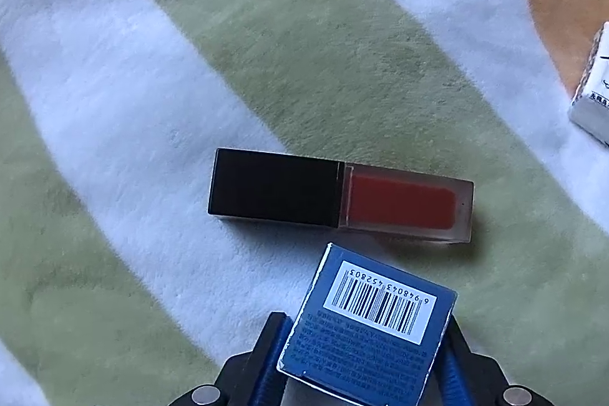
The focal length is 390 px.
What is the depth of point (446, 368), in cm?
9.5
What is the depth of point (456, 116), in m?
0.138
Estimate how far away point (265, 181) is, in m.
0.113
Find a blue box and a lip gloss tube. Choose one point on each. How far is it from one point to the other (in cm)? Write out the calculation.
Blue box: at (367, 333), depth ≈ 9.4 cm
Lip gloss tube: at (274, 187), depth ≈ 11.4 cm
Difference across the image ≈ 4.8 cm
Depth difference = 11.4 − 9.4 = 2.0 cm
Total distance = √(difference across the image² + depth difference²) = √(4.8² + 2.0²) = 5.2 cm
